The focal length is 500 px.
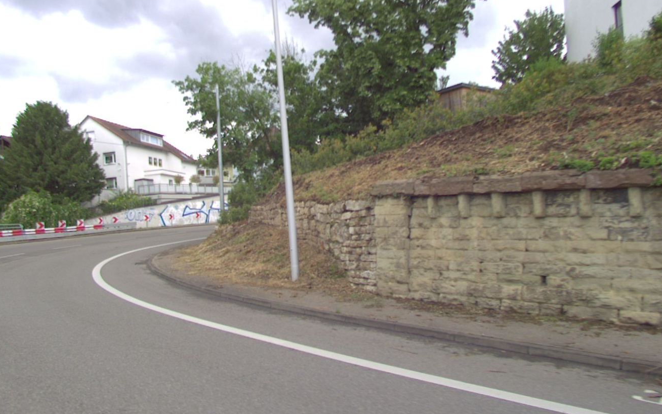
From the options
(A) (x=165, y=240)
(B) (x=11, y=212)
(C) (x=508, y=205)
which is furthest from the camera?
(B) (x=11, y=212)

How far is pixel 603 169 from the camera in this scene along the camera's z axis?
25.1ft

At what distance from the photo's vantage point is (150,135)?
5860 centimetres

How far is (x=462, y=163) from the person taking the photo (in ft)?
32.8

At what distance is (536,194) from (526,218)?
41cm

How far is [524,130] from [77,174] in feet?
138

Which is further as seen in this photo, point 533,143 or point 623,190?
point 533,143

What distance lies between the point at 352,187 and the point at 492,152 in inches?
135

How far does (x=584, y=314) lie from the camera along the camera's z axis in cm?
781

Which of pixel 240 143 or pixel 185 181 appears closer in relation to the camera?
pixel 240 143

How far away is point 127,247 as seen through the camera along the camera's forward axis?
29.7m

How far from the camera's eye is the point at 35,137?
45.0 meters

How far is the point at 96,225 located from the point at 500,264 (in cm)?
3929

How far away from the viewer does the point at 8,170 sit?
43768mm

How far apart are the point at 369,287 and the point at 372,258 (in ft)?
1.90

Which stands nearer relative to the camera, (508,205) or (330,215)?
(508,205)

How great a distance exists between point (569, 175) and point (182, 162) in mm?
58075

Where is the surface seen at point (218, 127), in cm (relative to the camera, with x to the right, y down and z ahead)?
(-740, -504, 3253)

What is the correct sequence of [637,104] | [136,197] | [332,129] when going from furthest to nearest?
[136,197] > [332,129] > [637,104]

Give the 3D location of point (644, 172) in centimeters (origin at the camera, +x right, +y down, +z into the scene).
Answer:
(420, -44, 731)

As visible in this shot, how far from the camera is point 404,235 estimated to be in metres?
9.78

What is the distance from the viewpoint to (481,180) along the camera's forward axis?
872 cm

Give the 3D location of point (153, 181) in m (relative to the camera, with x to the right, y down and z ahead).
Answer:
(-20.49, -2.87, 56.47)
